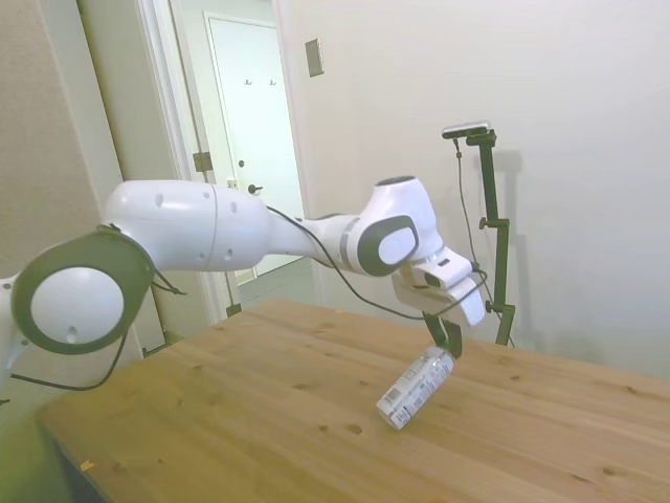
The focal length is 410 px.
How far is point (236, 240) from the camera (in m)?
0.486
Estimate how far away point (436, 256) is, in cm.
67.6
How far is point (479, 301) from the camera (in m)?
0.657
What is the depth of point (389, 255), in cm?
61.3
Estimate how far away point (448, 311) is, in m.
0.688
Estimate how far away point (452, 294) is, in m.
0.646
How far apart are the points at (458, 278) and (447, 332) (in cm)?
13.7
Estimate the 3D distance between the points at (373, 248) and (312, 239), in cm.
12.5
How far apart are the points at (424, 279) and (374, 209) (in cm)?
14.3
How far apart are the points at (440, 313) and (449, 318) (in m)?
0.023
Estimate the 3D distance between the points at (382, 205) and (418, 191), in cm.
6.5
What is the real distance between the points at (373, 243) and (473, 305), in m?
0.195
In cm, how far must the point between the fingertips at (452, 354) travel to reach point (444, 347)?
2.0
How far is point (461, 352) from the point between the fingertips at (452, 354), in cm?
2.3
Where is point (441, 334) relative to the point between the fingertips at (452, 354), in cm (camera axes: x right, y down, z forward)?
-2.3, -3.8, -0.3
